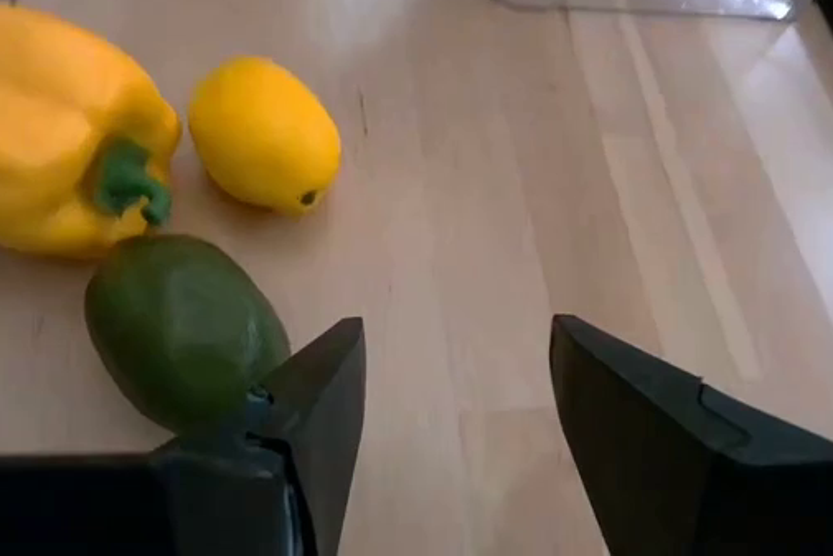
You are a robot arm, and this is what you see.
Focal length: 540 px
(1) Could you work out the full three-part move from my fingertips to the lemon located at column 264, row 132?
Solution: Head 59 mm to the left, 32 mm up and 100 mm forward.
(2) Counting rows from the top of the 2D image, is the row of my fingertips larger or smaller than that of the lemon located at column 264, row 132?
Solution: The row number is larger for the fingertips.
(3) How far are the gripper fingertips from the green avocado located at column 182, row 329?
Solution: Distance is 85 mm.
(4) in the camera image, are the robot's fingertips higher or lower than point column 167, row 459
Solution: The robot's fingertips are higher in the camera image.
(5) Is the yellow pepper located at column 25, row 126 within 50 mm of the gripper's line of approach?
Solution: no
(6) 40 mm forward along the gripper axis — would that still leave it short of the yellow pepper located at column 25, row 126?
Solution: yes
